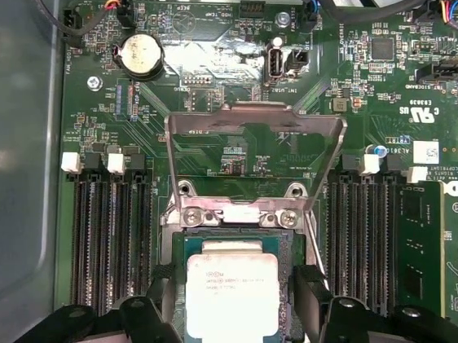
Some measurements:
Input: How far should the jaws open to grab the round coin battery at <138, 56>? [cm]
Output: 2.4
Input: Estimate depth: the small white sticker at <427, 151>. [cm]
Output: 16.4
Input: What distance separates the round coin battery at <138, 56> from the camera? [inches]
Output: 6.3
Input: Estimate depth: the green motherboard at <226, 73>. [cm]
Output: 16.5
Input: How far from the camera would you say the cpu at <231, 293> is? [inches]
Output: 5.8
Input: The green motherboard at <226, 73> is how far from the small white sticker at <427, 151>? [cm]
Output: 11.1
